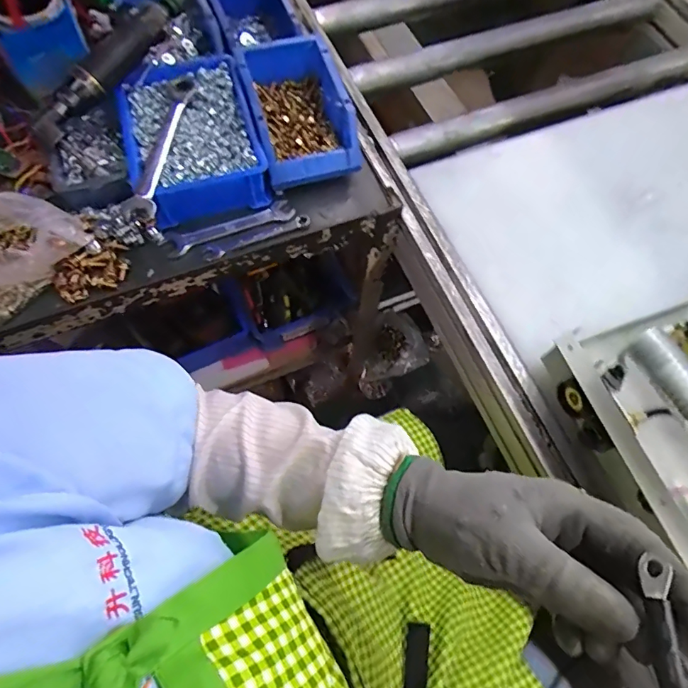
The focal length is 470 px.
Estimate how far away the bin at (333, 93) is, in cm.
58.9
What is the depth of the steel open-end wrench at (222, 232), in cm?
55.8
